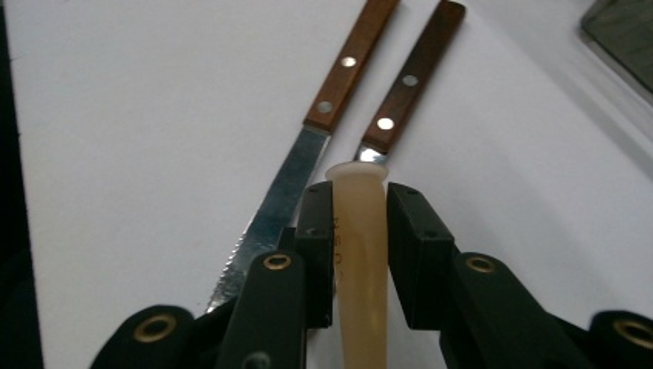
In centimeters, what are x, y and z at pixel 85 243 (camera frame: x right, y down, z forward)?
(-9.3, 2.3, 12.9)

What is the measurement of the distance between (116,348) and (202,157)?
4.04 inches

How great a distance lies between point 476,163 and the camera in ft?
0.462

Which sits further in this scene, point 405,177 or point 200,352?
point 405,177

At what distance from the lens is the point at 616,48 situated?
15.9 cm

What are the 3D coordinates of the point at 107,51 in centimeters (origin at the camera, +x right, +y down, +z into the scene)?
(-11.5, -7.0, 17.4)

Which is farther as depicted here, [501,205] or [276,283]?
[501,205]

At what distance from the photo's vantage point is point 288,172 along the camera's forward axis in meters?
0.136

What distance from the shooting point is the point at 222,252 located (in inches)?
4.97

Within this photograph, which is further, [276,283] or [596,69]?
[596,69]

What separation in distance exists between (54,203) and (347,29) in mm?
157

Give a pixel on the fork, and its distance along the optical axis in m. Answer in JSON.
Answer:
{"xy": [411, 79], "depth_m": 0.154}

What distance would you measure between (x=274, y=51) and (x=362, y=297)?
135mm

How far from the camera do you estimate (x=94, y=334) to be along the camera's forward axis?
0.375 ft

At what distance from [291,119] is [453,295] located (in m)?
0.109

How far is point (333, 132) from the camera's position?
5.84 inches

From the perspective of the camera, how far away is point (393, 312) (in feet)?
0.315

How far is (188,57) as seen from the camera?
17.1 cm
